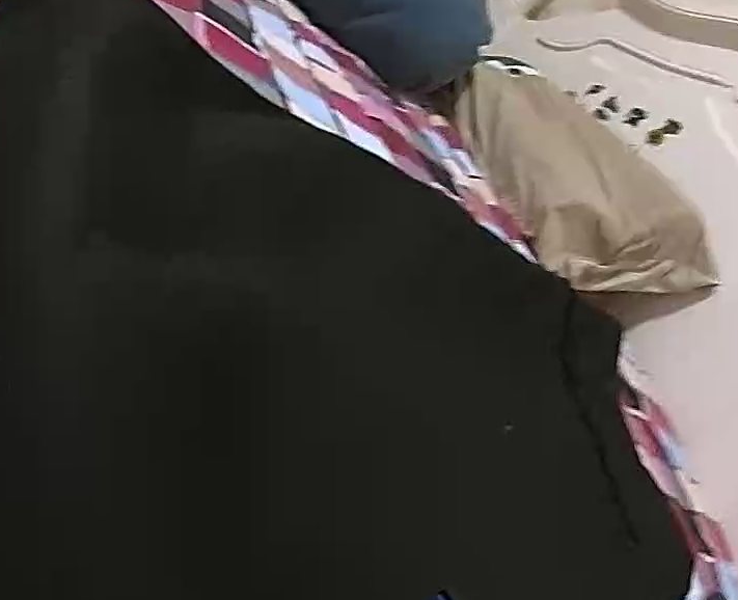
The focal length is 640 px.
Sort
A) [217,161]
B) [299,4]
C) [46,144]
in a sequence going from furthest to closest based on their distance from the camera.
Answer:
1. [299,4]
2. [217,161]
3. [46,144]

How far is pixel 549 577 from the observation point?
0.172 metres

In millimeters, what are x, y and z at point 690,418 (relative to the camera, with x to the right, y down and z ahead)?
(471, 139, 819)

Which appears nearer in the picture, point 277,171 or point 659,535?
point 277,171

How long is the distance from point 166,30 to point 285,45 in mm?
430

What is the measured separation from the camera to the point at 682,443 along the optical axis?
81.1cm

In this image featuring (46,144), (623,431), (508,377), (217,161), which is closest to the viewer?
(46,144)

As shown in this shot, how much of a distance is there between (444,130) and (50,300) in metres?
0.813

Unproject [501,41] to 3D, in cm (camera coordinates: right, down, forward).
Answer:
(34.2, -61.3, 140.4)

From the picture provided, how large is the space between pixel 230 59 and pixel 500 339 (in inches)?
11.41

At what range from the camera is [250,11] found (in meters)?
0.572

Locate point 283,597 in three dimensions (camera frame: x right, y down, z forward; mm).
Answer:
(-13, 51, 101)

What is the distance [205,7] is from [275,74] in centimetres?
8.1

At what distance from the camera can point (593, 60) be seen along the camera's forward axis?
46.97 inches

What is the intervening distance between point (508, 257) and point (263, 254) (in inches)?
5.71

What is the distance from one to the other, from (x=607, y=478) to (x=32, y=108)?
237 millimetres

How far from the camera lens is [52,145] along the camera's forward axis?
0.118m

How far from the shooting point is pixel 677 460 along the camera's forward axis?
71.3 centimetres

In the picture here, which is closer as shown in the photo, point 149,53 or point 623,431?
point 149,53

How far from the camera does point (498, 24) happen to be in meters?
1.435

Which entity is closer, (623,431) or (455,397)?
(455,397)

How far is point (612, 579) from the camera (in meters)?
0.200

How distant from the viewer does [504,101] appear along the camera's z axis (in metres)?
0.888
